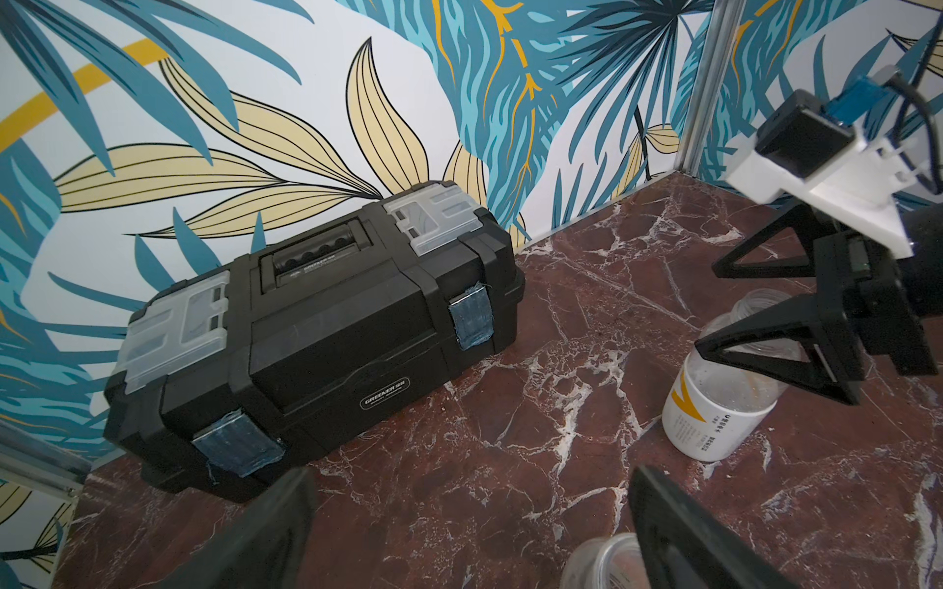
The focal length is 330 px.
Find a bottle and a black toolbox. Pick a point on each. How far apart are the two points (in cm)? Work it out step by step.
Bottle: pixel (722, 399), depth ~ 27.4 cm
Black toolbox: pixel (283, 350), depth ~ 29.8 cm
Offset in the image plane ~ 37.9 cm
Depth offset = 29.8 - 27.4 = 2.4 cm
Straight-line distance = sqrt(offset in the image plane**2 + depth offset**2) = sqrt(37.9**2 + 2.4**2) = 38.0 cm
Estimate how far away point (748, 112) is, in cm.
62.7
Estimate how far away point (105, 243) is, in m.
0.361
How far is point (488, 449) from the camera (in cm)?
38.1
